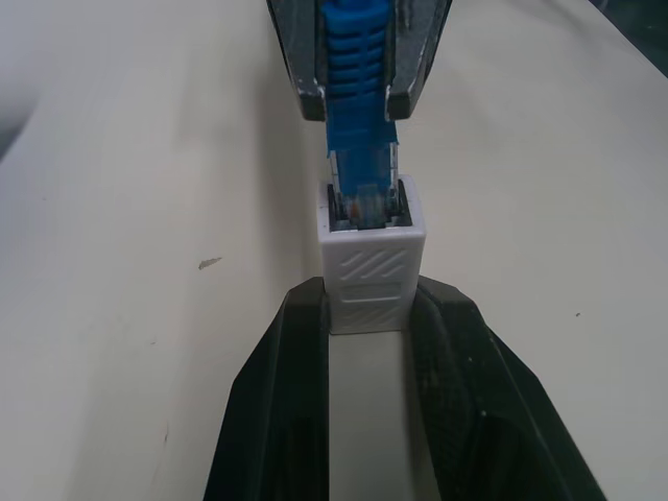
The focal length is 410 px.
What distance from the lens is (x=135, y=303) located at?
0.354 feet

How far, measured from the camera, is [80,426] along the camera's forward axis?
90mm

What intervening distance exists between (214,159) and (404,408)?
10.3 centimetres

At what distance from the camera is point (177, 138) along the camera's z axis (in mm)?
151

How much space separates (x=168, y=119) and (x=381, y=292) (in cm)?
11.9

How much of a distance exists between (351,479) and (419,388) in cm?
2.2

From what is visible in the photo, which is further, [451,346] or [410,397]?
[410,397]

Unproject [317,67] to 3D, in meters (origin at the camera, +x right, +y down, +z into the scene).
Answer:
(-0.003, -0.029, 0.065)

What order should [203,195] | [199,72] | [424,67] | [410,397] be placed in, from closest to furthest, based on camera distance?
[424,67] < [410,397] < [203,195] < [199,72]

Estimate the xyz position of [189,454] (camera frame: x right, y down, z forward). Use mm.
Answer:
(-30, 42, 85)

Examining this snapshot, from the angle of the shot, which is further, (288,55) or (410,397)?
(410,397)

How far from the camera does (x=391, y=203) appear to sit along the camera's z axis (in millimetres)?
79

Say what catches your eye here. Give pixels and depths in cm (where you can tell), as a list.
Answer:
- blue cable (359, 74)
- white coupler (373, 261): 8.0 cm

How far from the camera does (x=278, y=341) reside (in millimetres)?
70

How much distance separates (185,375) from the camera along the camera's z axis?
0.312ft

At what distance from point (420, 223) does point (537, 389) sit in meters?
0.03

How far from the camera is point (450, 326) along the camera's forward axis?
7.2cm

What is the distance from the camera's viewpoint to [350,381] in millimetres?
90
